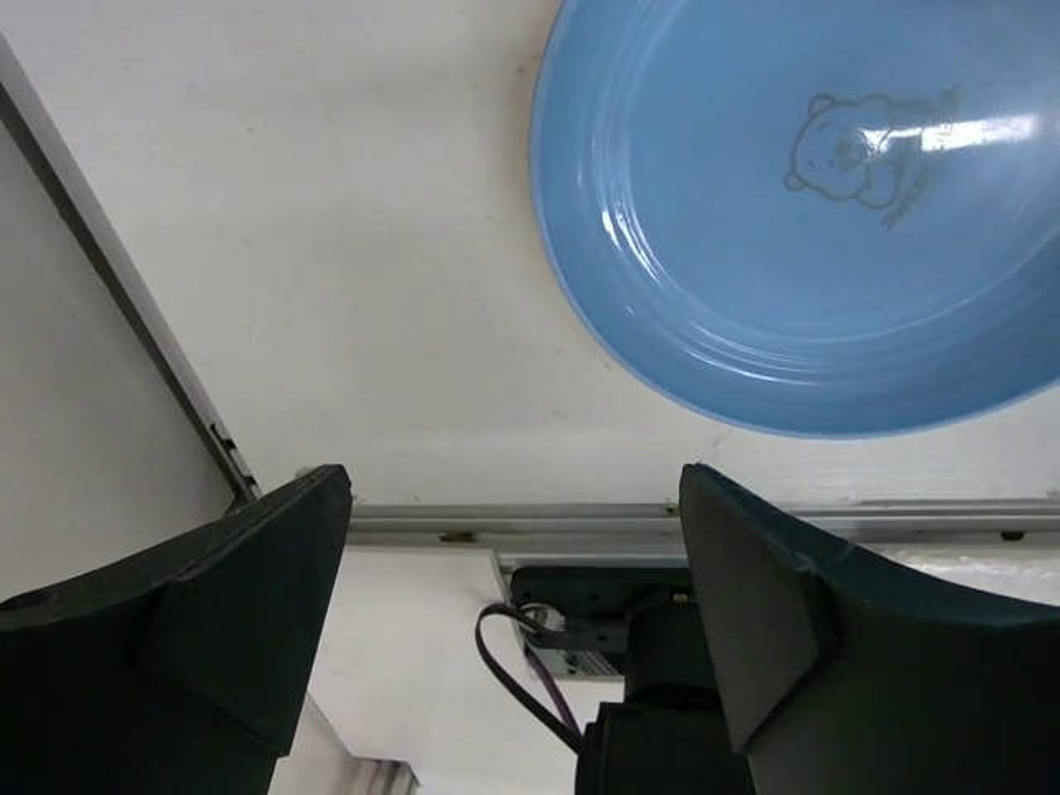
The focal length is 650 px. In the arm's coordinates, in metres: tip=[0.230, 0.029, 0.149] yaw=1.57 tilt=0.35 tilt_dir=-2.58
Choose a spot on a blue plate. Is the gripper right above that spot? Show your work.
Blue plate: at (797, 197)
Spot straight below the gripper: (570, 296)
Gap right in the image ≈ 0.074 m
Gap up in the image ≈ 0.032 m
Image right, in the arm's axes = (cos(yaw), sin(yaw)) = (cos(1.57), sin(1.57)) = (0.001, 1.000)
Image up, in the arm's axes = (-sin(yaw), cos(yaw)) = (-1.000, 0.001)
Move = gap right × image right + gap up × image up = 0.074 × (0.001, 1.000) + 0.032 × (-1.000, 0.001) = (-0.032, 0.074) m
Goal = tip + move = (0.230, 0.029) + (-0.032, 0.074) = (0.198, 0.103) m
Length of the move = √((-0.032)² + 0.074²) = 0.081 m
Lined up (within 0.02 m)? 0.081 ≥ 0.02, so no
